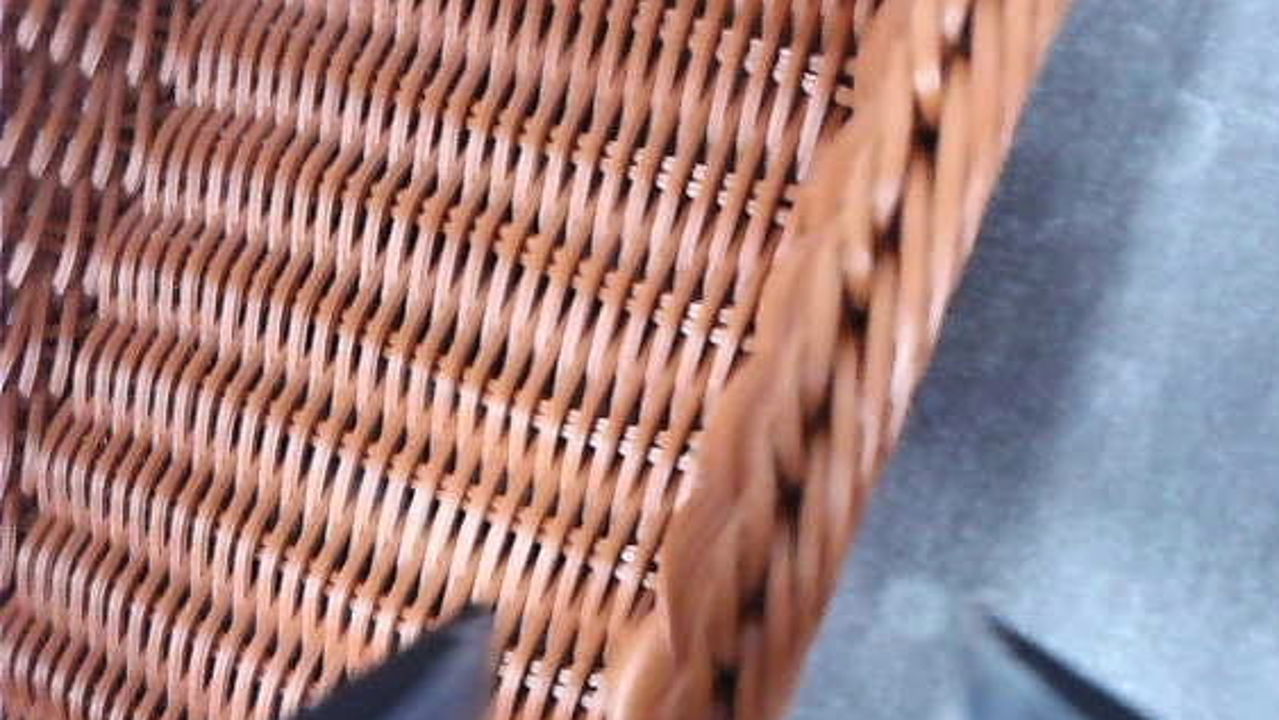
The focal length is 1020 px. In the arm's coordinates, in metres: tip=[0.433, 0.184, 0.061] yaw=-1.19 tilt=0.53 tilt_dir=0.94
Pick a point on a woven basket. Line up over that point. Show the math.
Woven basket: at (491, 246)
Spot straight below the gripper: (744, 628)
Offset right in the picture: about -0.060 m
Offset up in the picture: about 0.063 m
Picture right, in the arm's axes = (cos(yaw), sin(yaw)) = (cos(-1.19), sin(-1.19)) = (0.372, -0.928)
Picture up, in the arm's axes = (-sin(yaw), cos(yaw)) = (0.928, 0.372)
Move = offset right * picture right + offset up * picture up = -0.060 * (0.372, -0.928) + 0.063 * (0.928, 0.372) = (0.036, 0.079) m
Goal = tip + move = (0.433, 0.184) + (0.036, 0.079) = (0.469, 0.263) m
Distance to move = sqrt(0.036^2 + 0.079^2) = 0.087 m
Already lined up (within 0.02 m)? 0.087 >= 0.02, so no
